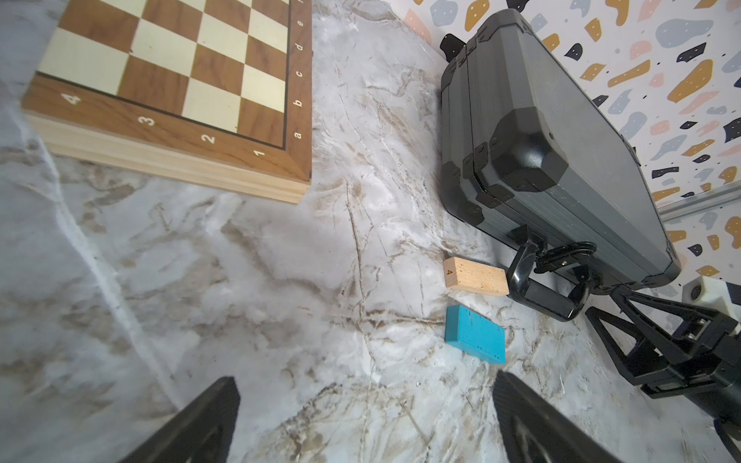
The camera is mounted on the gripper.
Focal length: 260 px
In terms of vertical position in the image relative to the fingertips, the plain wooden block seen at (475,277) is further up.
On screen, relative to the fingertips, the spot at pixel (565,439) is lower.
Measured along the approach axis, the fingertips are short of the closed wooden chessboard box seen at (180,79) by 4 inches.
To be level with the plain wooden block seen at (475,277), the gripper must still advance 5 inches.
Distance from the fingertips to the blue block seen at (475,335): 6 inches.
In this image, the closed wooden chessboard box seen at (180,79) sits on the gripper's left.
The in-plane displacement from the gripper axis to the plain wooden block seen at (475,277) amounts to 4 inches right and 2 inches down.
